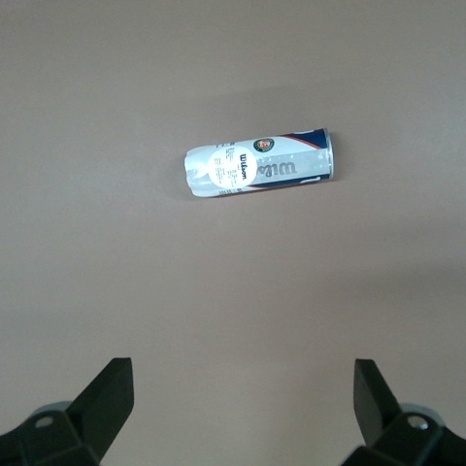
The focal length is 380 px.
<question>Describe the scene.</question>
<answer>A small printed package lies on its side on a plain, pale surface. Two dark gripper fingers reach in from the bottom corners. Nothing else is on the surface.</answer>
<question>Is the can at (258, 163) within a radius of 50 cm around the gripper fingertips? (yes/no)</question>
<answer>Yes.</answer>
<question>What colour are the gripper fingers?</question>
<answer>They are black.</answer>
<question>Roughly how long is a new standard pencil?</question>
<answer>About 19 centimetres.</answer>
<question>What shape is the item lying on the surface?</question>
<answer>It is a long, narrow cylinder-like shape.</answer>
